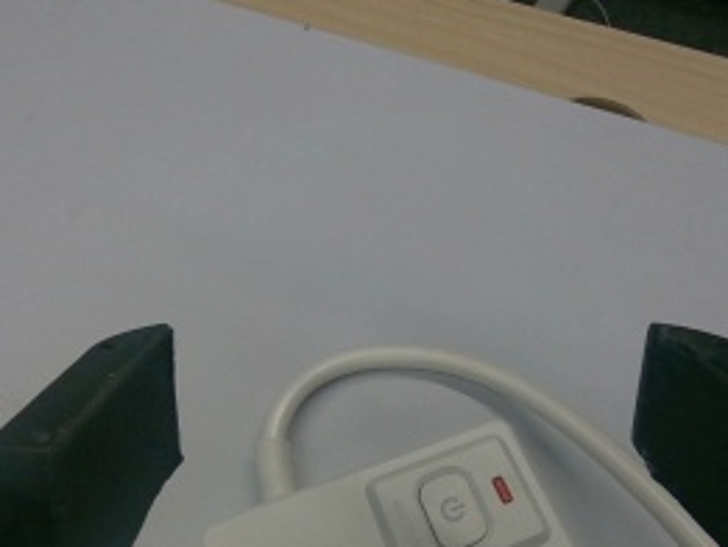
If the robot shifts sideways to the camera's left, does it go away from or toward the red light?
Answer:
away from
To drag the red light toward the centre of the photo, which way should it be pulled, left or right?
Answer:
left
